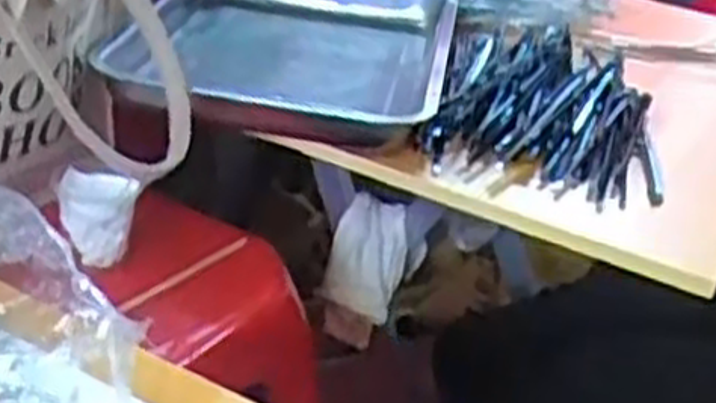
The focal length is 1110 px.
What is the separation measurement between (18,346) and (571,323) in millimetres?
507

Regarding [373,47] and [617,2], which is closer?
[373,47]

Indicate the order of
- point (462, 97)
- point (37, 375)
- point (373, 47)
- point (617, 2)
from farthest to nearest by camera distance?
point (617, 2)
point (373, 47)
point (462, 97)
point (37, 375)

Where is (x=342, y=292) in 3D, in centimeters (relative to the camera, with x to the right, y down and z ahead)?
(-1.4, 7.9, 97.6)

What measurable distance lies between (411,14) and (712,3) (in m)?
0.547

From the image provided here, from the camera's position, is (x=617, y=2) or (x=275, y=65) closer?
(x=275, y=65)

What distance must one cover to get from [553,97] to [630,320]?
20.6 cm

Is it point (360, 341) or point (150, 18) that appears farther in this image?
point (360, 341)

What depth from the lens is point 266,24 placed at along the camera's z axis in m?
1.018

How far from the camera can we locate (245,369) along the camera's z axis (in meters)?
0.794

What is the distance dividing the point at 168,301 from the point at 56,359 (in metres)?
0.192

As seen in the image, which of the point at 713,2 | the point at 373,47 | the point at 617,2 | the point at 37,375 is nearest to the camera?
the point at 37,375

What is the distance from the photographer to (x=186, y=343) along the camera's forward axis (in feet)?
2.609

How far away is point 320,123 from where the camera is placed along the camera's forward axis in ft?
2.631

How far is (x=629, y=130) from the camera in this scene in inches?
35.10

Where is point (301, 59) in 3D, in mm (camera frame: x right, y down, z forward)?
(-49, -122, 948)

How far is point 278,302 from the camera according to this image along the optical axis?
828 millimetres

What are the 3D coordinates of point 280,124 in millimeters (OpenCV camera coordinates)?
(-57, -57, 815)

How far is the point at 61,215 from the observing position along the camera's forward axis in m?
0.800

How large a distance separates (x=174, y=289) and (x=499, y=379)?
1.007 ft

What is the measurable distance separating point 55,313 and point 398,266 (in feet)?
1.294

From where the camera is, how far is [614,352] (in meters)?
0.928

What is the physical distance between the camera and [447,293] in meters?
1.365
